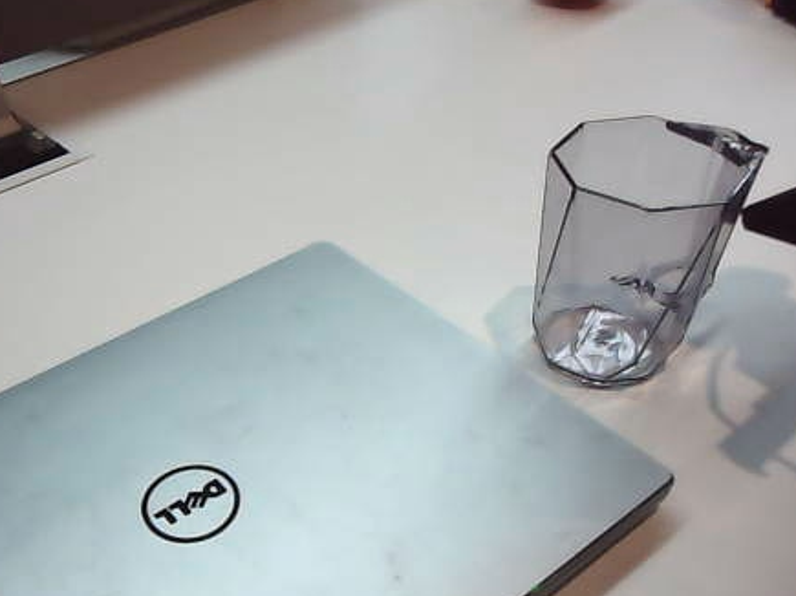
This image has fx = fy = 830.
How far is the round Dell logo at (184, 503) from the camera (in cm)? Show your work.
Real span ~ 3.9 cm
Edges: (143, 503), (238, 503)
Span in pixels = 238 - 143 = 95 px
Distance = focal length * real span / span in pixels = 830 * 3.9 / 95 = 34.1 cm
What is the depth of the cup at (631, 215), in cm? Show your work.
Real span ~ 12.1 cm
Edges: (566, 373), (670, 122)
Span in pixels = sqrt((670 - 566)**2 + (373 - 122)**2) = 272 px
Distance = focal length * real span / span in pixels = 830 * 12.1 / 272 = 36.9 cm
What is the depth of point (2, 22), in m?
0.64
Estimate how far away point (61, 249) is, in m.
0.51
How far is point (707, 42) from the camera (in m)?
0.67
